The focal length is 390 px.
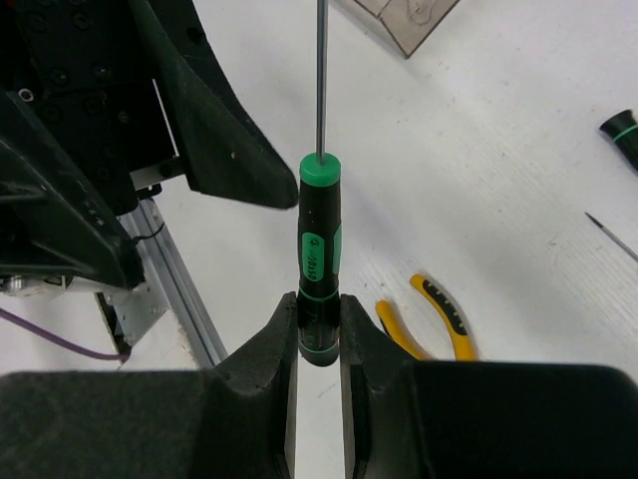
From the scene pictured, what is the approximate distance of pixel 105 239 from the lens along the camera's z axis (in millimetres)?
96

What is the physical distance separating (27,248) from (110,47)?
82 mm

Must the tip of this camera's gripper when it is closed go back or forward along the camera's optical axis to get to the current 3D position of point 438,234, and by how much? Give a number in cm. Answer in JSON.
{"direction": "forward", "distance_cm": 16.8}

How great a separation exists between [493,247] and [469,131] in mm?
96

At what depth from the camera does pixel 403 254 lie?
33.0 centimetres

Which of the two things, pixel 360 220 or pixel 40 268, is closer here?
pixel 40 268

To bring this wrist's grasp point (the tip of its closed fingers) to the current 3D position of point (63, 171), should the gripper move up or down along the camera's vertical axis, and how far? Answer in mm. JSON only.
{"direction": "up", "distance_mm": 42}

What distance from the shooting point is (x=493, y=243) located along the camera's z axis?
29.4 cm

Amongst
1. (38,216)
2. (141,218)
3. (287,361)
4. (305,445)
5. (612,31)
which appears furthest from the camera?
(141,218)

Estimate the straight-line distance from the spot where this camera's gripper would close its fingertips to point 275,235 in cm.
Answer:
26.0

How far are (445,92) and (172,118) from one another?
0.24 m

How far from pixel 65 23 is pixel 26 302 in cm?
68.1

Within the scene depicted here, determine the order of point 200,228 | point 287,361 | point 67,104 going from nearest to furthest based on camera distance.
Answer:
1. point 287,361
2. point 67,104
3. point 200,228

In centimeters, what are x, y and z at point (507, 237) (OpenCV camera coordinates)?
(13.7, -0.4, 29.0)

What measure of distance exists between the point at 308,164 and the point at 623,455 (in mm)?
90

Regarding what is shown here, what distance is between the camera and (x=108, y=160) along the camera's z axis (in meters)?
0.16

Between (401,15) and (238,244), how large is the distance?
26.6 cm

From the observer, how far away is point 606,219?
26.0 centimetres

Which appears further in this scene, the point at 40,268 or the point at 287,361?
the point at 40,268

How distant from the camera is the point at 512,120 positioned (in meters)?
0.30

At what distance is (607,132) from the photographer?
10.13 inches

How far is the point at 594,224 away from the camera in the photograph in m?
0.26

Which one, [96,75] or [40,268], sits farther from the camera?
[96,75]

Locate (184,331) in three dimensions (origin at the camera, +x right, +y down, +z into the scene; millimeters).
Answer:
(-159, 102, 447)

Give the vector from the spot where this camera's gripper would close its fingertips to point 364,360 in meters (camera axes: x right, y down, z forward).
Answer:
(0.011, 0.002, -0.065)

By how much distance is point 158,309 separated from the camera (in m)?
0.47

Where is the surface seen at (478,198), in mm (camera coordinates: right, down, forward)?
(120, -34, 304)
